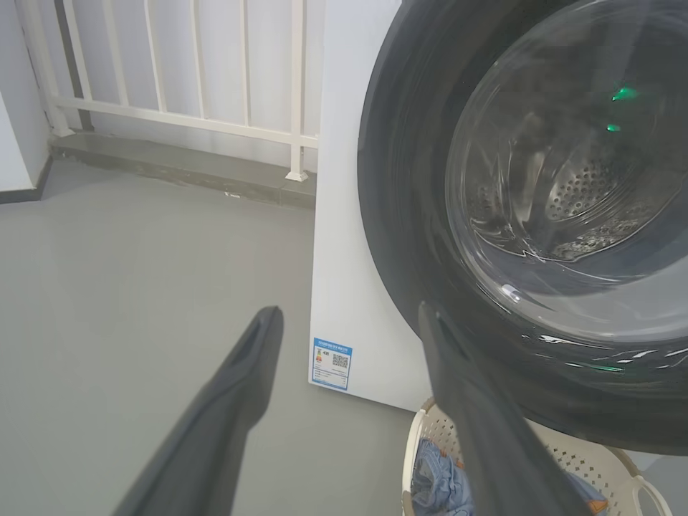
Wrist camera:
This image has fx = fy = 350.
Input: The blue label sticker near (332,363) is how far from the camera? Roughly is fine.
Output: 59 cm
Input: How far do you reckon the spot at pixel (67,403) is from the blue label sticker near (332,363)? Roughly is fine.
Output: 46 cm
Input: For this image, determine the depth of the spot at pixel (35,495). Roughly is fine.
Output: 46 cm
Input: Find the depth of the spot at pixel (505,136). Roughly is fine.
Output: 40 cm
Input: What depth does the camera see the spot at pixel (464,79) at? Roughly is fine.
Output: 36 cm
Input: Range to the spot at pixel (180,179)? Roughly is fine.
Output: 151 cm
